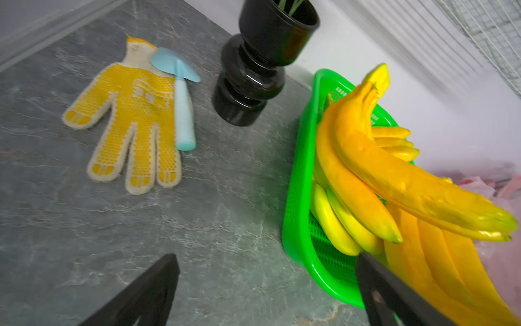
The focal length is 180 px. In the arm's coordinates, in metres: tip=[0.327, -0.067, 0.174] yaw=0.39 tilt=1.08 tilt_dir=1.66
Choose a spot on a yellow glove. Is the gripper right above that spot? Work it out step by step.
Yellow glove: pixel (135, 121)
Where the gripper would land: (197, 271)
Error right in the picture ≈ -0.111 m
Error up in the picture ≈ 0.161 m
Picture right, in the arm's axes = (cos(yaw), sin(yaw)) = (cos(0.39), sin(0.39)) = (0.925, 0.380)
Picture up, in the arm's axes = (-sin(yaw), cos(yaw)) = (-0.380, 0.925)
Move = error right × picture right + error up × picture up = -0.111 × (0.925, 0.380) + 0.161 × (-0.380, 0.925) = (-0.164, 0.107) m
Target = tip + move = (0.327, -0.067) + (-0.164, 0.107) = (0.163, 0.040) m
Length of the move = √((-0.164)² + 0.107²) = 0.196 m
Lined up (within 0.02 m)? 0.196 ≥ 0.02, so no
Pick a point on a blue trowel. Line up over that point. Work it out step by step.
Blue trowel: pixel (182, 107)
Where the gripper would land: (197, 271)
Error right in the picture ≈ -0.060 m
Error up in the picture ≈ 0.187 m
Picture right, in the arm's axes = (cos(yaw), sin(yaw)) = (cos(0.39), sin(0.39)) = (0.925, 0.380)
Picture up, in the arm's axes = (-sin(yaw), cos(yaw)) = (-0.380, 0.925)
Move = error right × picture right + error up × picture up = -0.060 × (0.925, 0.380) + 0.187 × (-0.380, 0.925) = (-0.127, 0.150) m
Target = tip + move = (0.327, -0.067) + (-0.127, 0.150) = (0.200, 0.083) m
Length of the move = √((-0.127)² + 0.150²) = 0.197 m
Lined up before the move (within 0.02 m)? 0.197 ≥ 0.02, so no
